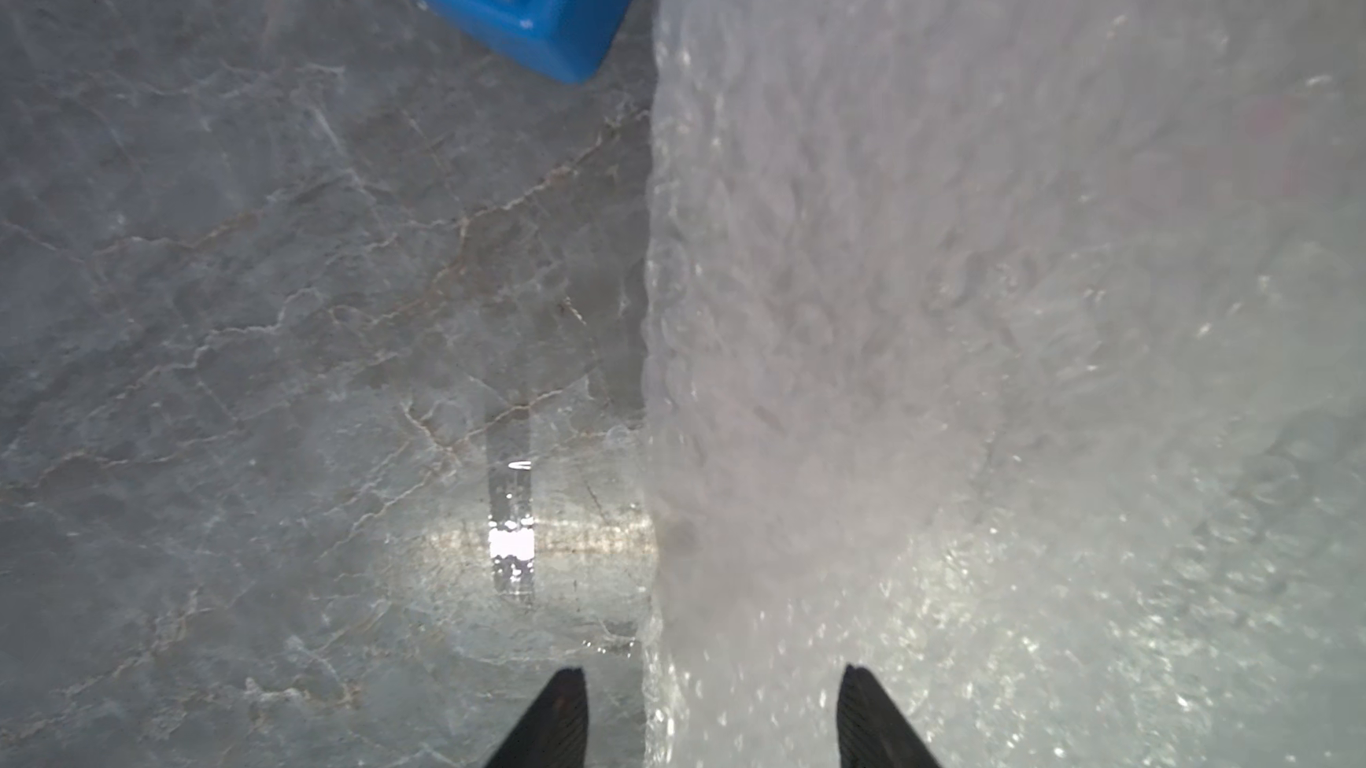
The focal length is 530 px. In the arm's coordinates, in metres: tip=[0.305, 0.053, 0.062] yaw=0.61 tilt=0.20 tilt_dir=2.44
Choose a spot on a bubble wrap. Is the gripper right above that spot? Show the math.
Bubble wrap: pixel (1012, 351)
Where the gripper would land: (720, 552)
Offset right in the image ≈ 0.066 m
Offset up in the image ≈ 0.053 m
Image right, in the arm's axes = (cos(yaw), sin(yaw)) = (cos(0.61), sin(0.61)) = (0.820, 0.573)
Image up, in the arm's axes = (-sin(yaw), cos(yaw)) = (-0.573, 0.820)
Move = offset right · image right + offset up · image up = 0.066 · (0.820, 0.573) + 0.053 · (-0.573, 0.820) = (0.024, 0.081) m
New position = tip + move = (0.305, 0.053) + (0.024, 0.081) = (0.329, 0.134) m
Length of the move = √(0.024² + 0.081²) = 0.084 m
Lined up (within 0.02 m)? 0.084 ≥ 0.02, so no
